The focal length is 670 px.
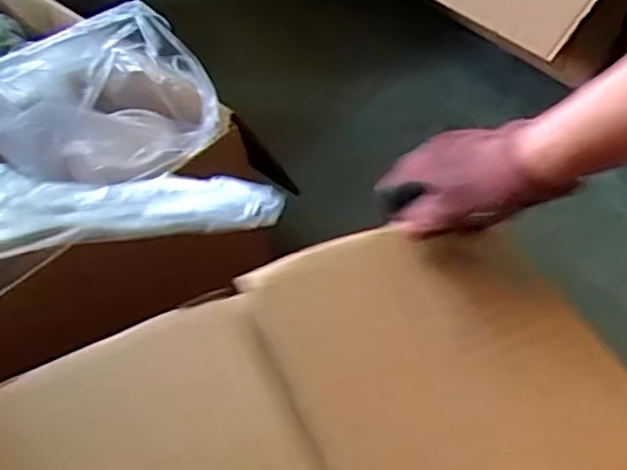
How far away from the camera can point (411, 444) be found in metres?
0.417

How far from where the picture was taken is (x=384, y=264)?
480 millimetres

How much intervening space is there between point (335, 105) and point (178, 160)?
52.6 cm

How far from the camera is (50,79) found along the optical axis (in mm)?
637

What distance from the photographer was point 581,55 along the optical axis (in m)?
0.942

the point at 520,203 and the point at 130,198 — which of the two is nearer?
the point at 520,203

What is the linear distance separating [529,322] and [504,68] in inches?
29.29

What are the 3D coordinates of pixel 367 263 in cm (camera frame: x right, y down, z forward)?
(3.8, 2.0, 47.8)

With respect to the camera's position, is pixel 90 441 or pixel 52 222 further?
pixel 52 222

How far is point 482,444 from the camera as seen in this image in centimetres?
41.8

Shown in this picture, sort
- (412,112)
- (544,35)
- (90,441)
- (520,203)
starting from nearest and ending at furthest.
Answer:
(90,441), (520,203), (544,35), (412,112)

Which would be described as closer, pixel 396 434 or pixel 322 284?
pixel 396 434

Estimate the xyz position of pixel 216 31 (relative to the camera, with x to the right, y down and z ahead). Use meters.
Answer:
(-0.170, -0.359, 1.180)

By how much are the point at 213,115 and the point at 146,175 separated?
7.9 cm

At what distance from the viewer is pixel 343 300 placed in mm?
463

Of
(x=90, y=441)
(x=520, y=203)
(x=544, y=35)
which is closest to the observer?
(x=90, y=441)

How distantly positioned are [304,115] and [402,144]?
16.9 cm

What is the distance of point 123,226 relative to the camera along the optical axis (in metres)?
0.520

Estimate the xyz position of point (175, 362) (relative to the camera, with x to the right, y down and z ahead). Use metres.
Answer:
(-0.089, 0.082, 0.433)

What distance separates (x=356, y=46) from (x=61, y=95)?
0.638 metres

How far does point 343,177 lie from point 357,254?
0.602 metres

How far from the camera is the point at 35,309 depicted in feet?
2.855

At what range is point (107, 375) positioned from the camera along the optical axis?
16.60 inches
